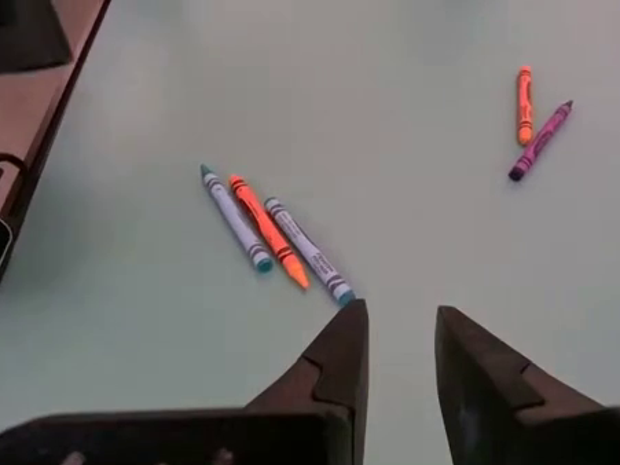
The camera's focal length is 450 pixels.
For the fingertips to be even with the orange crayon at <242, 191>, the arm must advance 165 mm.
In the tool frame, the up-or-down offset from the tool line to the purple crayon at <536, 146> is 18 mm up.
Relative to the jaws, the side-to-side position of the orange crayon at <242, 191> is 83 mm to the left.
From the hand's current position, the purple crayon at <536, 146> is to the right.
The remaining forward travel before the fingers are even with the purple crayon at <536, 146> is 195 mm.
